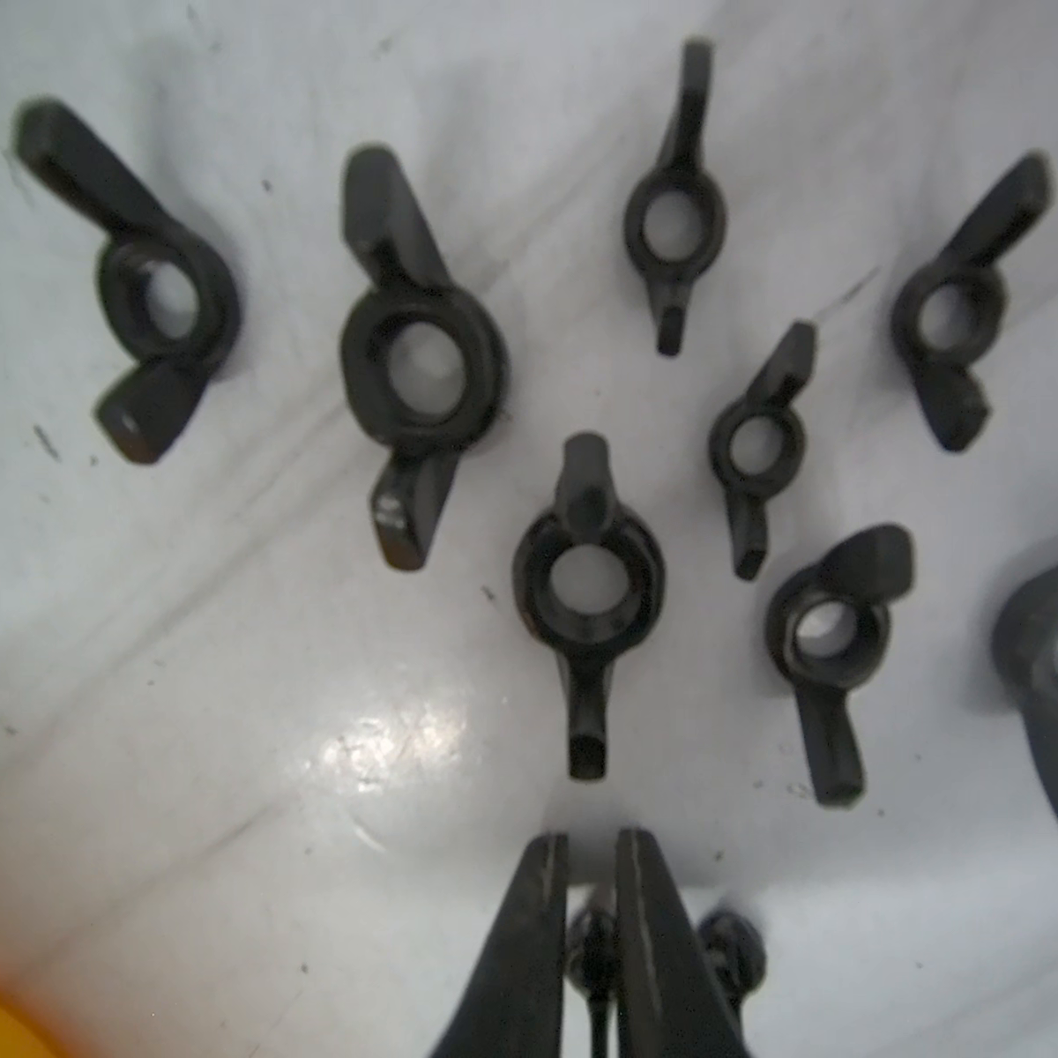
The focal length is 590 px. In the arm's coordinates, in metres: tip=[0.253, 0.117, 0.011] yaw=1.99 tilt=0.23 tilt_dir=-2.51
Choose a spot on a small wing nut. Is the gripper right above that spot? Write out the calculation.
Small wing nut: at (594, 942)
Where the gripper would land: (601, 861)
Error right in the image ~ 0.000 m
Error up in the image ~ -0.013 m
Image right, in the arm's axes = (cos(yaw), sin(yaw)) = (cos(1.99), sin(1.99)) = (-0.407, 0.913)
Image up, in the arm's axes = (-sin(yaw), cos(yaw)) = (-0.913, -0.407)
Move = error right * image right + error up * image up = 0.000 * (-0.407, 0.913) + (-0.013) * (-0.913, -0.407) = (0.012, 0.005) m
Target = tip + move = (0.253, 0.117) + (0.012, 0.005) = (0.265, 0.122) m
Length of the move = sqrt(0.012**2 + 0.005**2) = 0.013 m
Lined up (within 0.02 m)? 0.013 < 0.02, so yes
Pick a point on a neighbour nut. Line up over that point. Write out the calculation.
Neighbour nut: at (587, 694)
Where the gripper would land: (601, 861)
Error right in the image ~ -0.001 m
Error up in the image ~ 0.035 m
Image right, in the arm's axes = (cos(yaw), sin(yaw)) = (cos(1.99), sin(1.99)) = (-0.407, 0.913)
Image up, in the arm's axes = (-sin(yaw), cos(yaw)) = (-0.913, -0.407)
Move = error right * image right + error up * image up = -0.001 * (-0.407, 0.913) + 0.035 * (-0.913, -0.407) = (-0.032, -0.015) m
Target = tip + move = (0.253, 0.117) + (-0.032, -0.015) = (0.221, 0.102) m
Length of the move = sqrt((-0.032)**2 + (-0.015)**2) = 0.035 m
Lined up before the move (within 0.02 m)? 0.035 >= 0.02, so no
